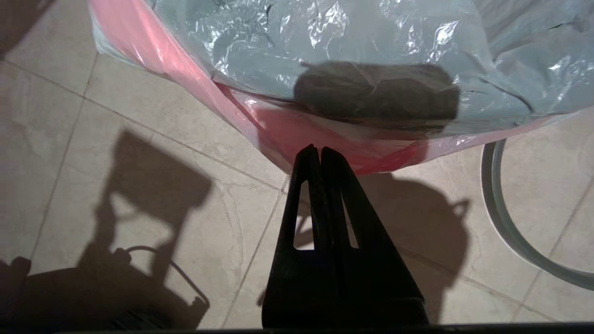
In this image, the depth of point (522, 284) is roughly 13.2 inches.
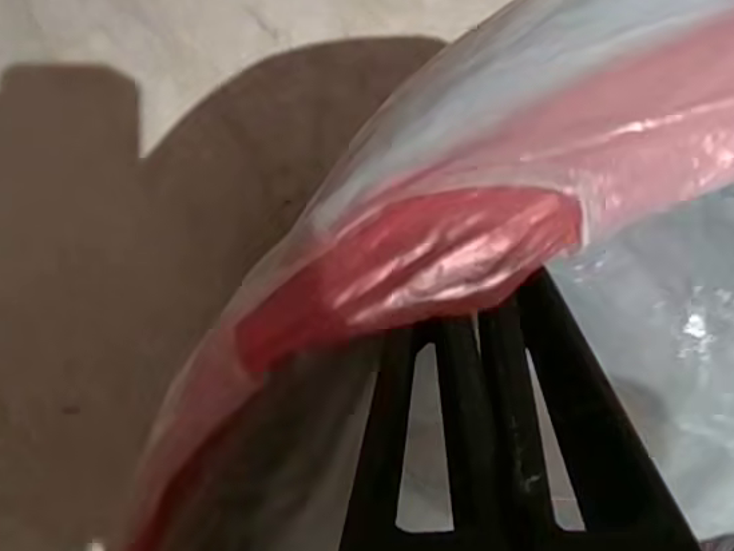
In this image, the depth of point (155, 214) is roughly 14.7 inches.
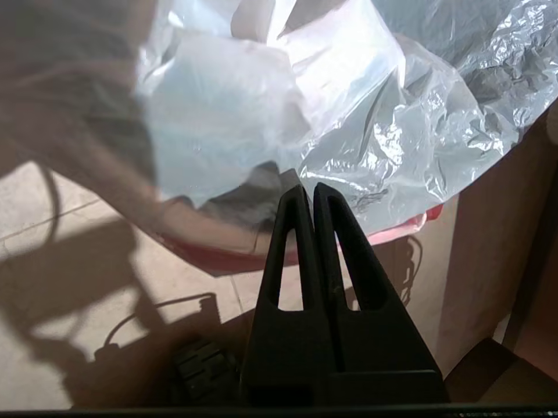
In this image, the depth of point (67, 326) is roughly 15.6 inches.
